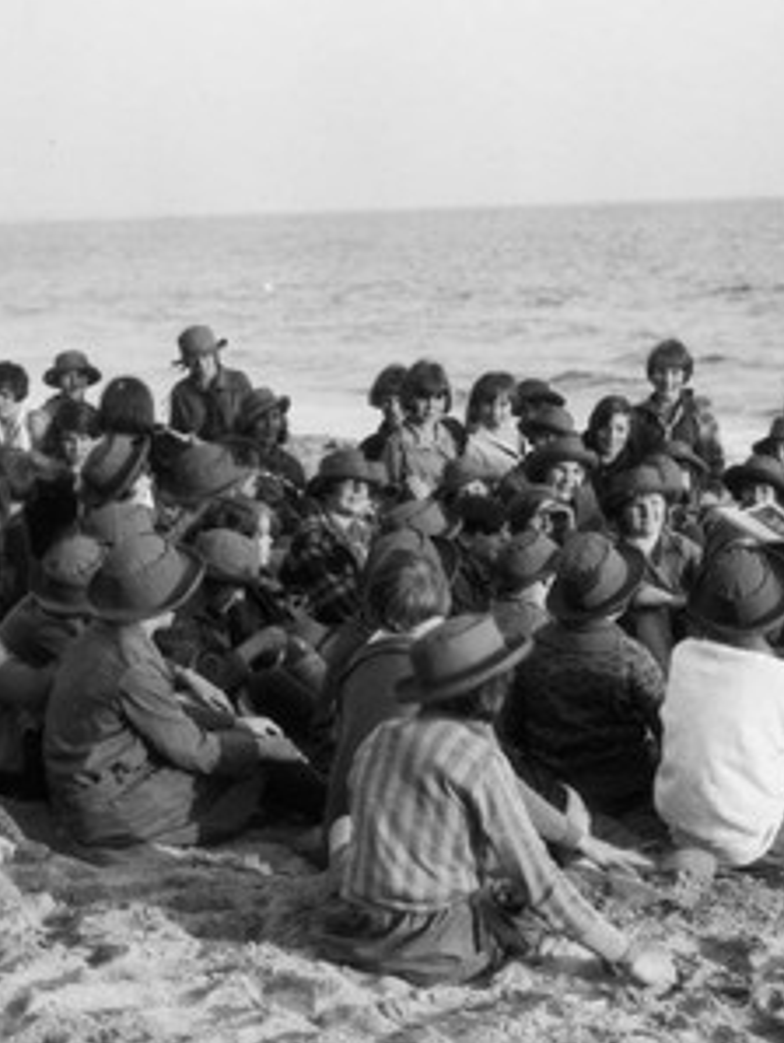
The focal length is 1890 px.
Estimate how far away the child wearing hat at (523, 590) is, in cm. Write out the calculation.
Edges: (530, 529), (514, 632)
Actual size ≈ 34.3 cm
Apparent size = √((530 − 514)² + (632 − 529)²) = 104 px
Depth = focal length × actual size ÷ apparent size = 1890 × 34.3 ÷ 104 = 623.3 cm
